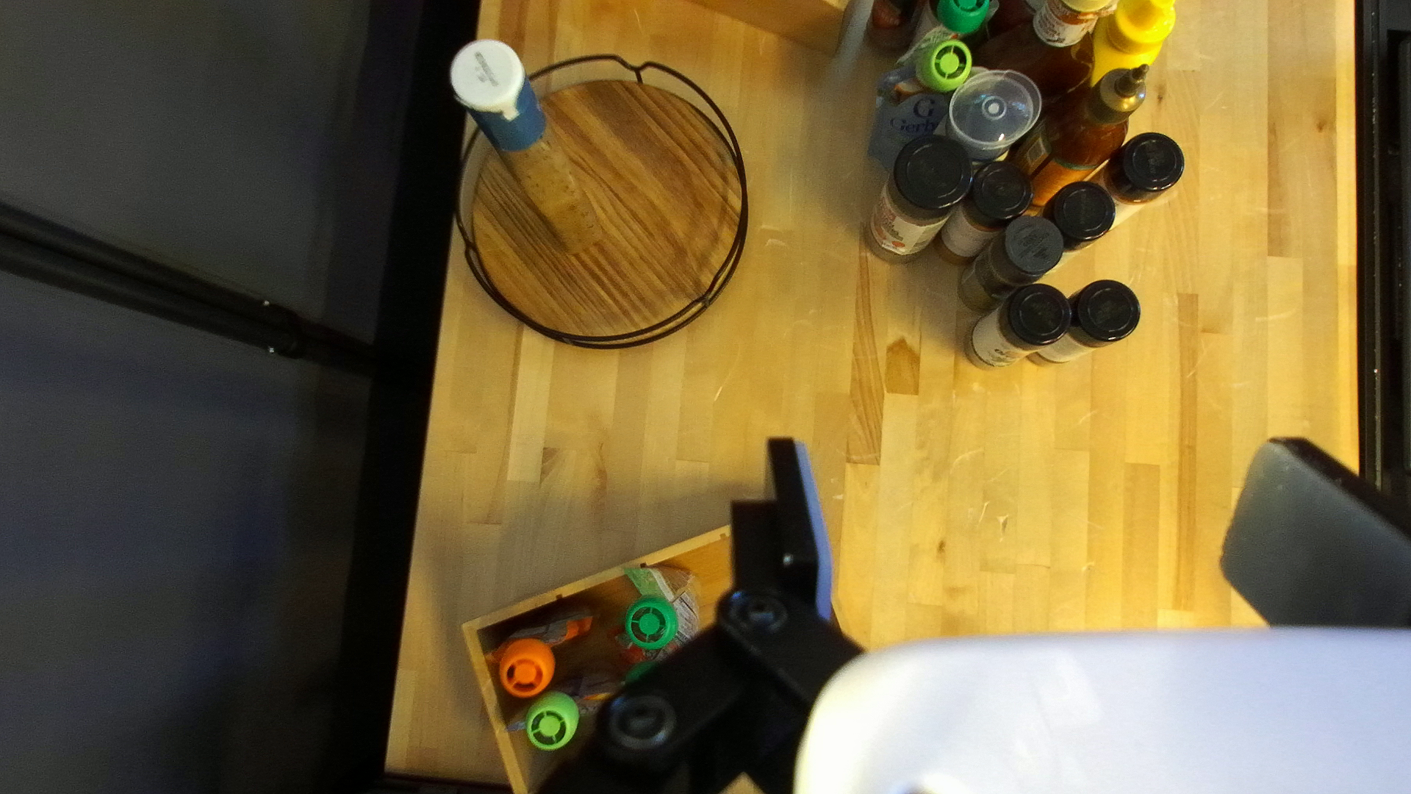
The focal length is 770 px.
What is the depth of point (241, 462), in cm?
66.1
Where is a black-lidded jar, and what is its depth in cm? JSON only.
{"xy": [1021, 254], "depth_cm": 54.0}
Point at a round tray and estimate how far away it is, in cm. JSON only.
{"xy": [619, 293], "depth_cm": 64.0}
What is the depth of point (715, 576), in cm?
62.4
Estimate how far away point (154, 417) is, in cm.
56.8
